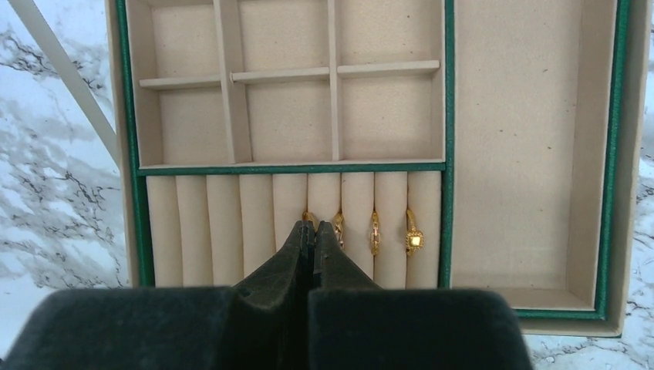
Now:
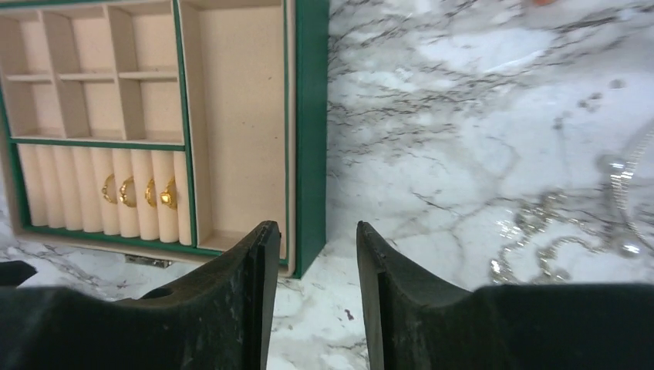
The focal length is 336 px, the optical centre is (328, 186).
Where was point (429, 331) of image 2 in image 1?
on the gripper
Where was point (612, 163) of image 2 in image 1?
out of view
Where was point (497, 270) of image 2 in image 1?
out of view
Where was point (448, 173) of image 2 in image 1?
out of view
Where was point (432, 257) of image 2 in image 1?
out of view
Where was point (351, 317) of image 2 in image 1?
out of view
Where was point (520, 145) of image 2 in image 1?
out of view
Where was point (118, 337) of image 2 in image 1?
on the gripper
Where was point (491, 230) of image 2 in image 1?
out of view
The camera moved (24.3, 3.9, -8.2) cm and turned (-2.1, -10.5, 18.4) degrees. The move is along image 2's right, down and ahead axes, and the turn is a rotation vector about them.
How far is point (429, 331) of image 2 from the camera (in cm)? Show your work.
Match in image 1: it moves with the camera, so can't triangulate
Estimated depth: about 4.8 cm
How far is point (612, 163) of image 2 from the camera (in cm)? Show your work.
Match in image 1: out of view, so can't triangulate
Estimated depth: about 19.8 cm
